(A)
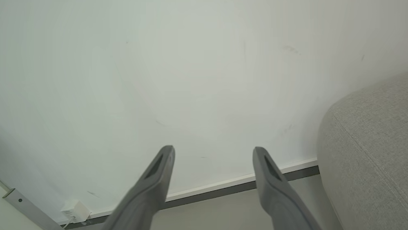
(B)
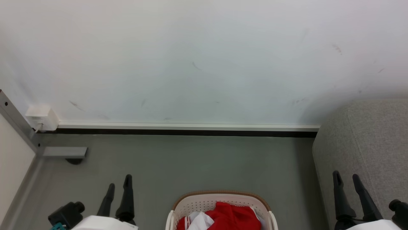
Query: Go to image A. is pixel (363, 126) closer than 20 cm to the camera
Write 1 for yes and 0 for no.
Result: 0
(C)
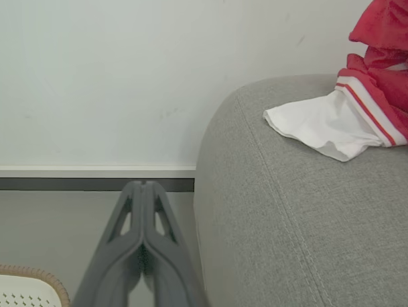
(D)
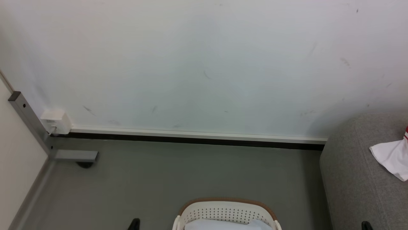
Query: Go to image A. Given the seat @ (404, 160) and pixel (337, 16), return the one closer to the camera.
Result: the seat @ (404, 160)
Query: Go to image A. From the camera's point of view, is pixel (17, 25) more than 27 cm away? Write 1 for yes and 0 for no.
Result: 1
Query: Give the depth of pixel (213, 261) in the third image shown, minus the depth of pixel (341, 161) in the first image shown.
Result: 7 cm
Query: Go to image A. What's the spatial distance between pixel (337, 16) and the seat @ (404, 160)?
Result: 37 cm
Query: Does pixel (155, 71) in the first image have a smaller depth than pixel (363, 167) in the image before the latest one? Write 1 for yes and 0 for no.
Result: 0
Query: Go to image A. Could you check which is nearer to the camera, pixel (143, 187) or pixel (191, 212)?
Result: pixel (143, 187)
